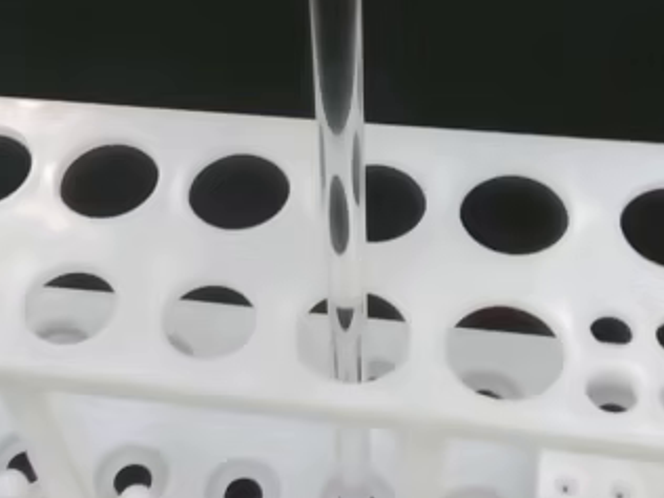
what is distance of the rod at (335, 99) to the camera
approximately 0.21 meters

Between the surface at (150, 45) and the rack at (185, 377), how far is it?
approximately 0.20 meters

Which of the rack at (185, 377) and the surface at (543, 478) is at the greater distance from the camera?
the surface at (543, 478)

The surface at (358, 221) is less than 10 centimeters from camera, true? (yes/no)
no

